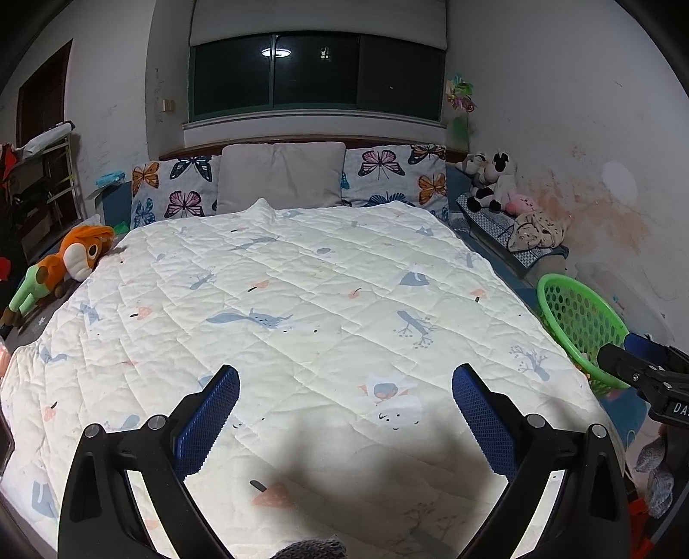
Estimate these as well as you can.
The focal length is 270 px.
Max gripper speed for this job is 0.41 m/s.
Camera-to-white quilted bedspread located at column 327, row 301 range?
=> Close to 32.2cm.
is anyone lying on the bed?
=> no, nobody there
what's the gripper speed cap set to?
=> The gripper speed cap is 0.41 m/s.
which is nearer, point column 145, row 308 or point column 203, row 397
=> Going with point column 203, row 397.
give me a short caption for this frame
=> Gripper facing a bed in a cluttered bedroom
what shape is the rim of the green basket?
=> rounded, roughly oval
